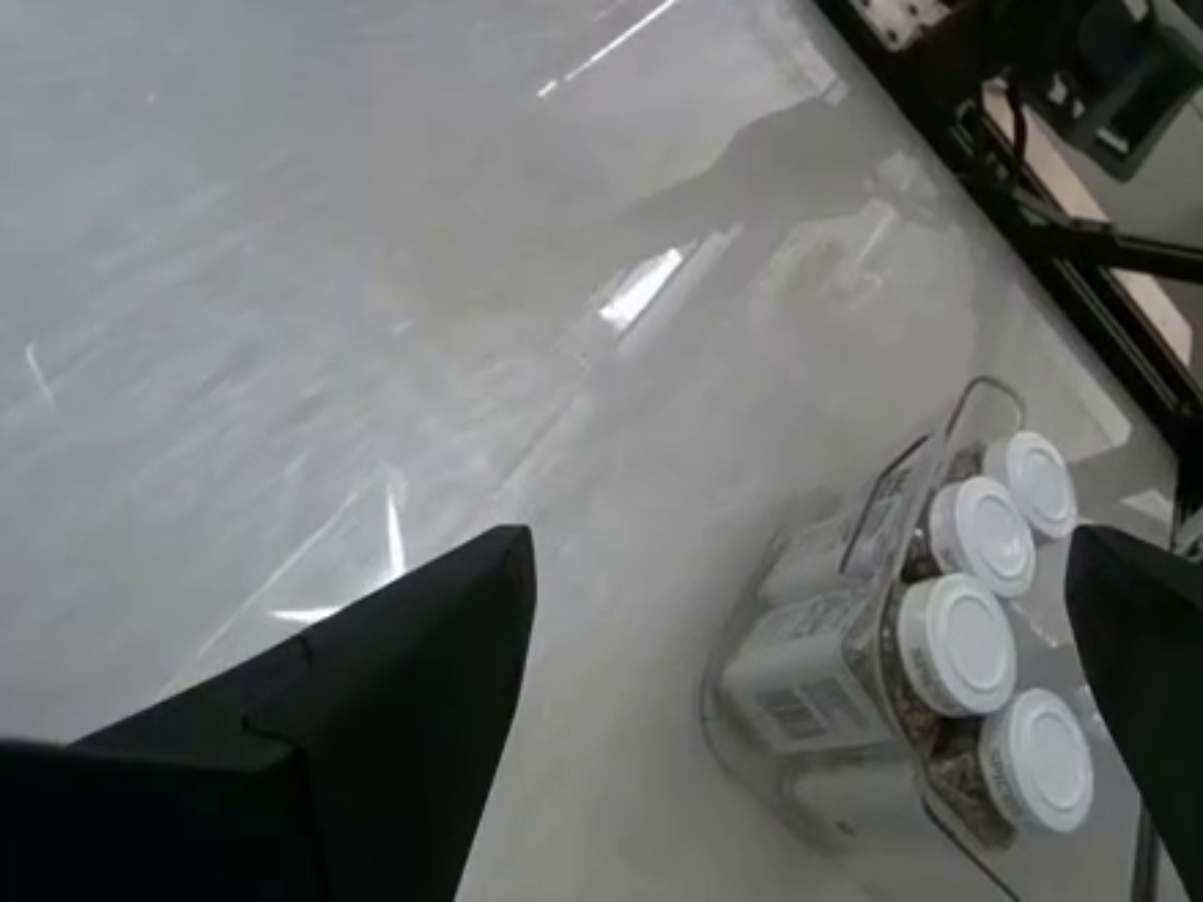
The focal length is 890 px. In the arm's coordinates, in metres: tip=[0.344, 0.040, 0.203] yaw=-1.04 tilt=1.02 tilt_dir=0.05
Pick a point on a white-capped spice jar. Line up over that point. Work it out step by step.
White-capped spice jar: pixel (1026, 461)
Going straight down, the gripper lands at: (325, 764)
Error right in the picture ≈ 0.211 m
Error up in the picture ≈ 0.118 m
Picture right, in the arm's axes = (cos(yaw), sin(yaw)) = (cos(-1.04), sin(-1.04)) = (0.506, -0.862)
Picture up, in the arm's axes = (-sin(yaw), cos(yaw)) = (0.862, 0.506)
Move = error right × picture right + error up × picture up = 0.211 × (0.506, -0.862) + 0.118 × (0.862, 0.506) = (0.208, -0.122) m
Goal = tip + move = (0.344, 0.040) + (0.208, -0.122) = (0.552, -0.082) m
Length of the move = √(0.208² + (-0.122)²) = 0.241 m
Lined up already (within 0.02 m)? 0.241 ≥ 0.02, so no
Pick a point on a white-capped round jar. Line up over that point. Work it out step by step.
White-capped round jar: pixel (952, 629)
Going straight down, the gripper lands at: (325, 764)
Error right in the picture ≈ 0.153 m
Error up in the picture ≈ 0.041 m
Picture right, in the arm's axes = (cos(yaw), sin(yaw)) = (cos(-1.04), sin(-1.04)) = (0.506, -0.862)
Picture up, in the arm's axes = (-sin(yaw), cos(yaw)) = (0.862, 0.506)
Move = error right × picture right + error up × picture up = 0.153 × (0.506, -0.862) + 0.041 × (0.862, 0.506) = (0.113, -0.111) m
Goal = tip + move = (0.344, 0.040) + (0.113, -0.111) = (0.457, -0.071) m
Length of the move = √(0.113² + (-0.111)²) = 0.158 m
Lined up already (within 0.02 m)? 0.158 ≥ 0.02, so no
